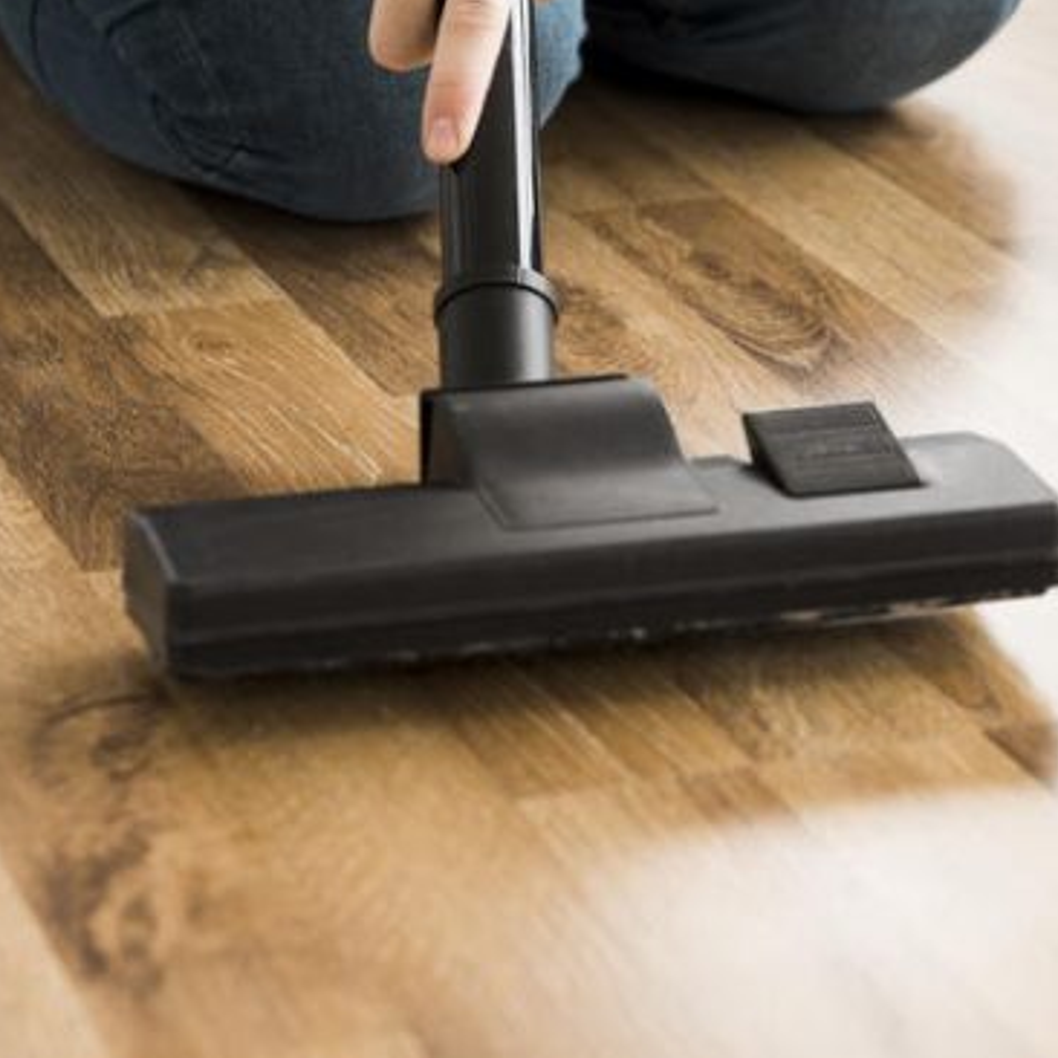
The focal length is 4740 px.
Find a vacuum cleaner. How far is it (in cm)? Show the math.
Position in the image: (576, 492)
Edges: (125, 527), (1053, 492)
Size in pixels = sqrt((1053 - 125)**2 + (527 - 492)**2) = 929 px
Actual size ~ 27.0 cm
Distance from the camera = focal length * actual size / size in pixels = 4740 * 27.0 / 929 = 137.8 cm
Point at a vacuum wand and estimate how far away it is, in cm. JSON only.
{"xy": [498, 232], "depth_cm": 147.3}
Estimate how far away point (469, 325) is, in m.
1.462
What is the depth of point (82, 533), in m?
1.495
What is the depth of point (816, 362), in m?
1.663
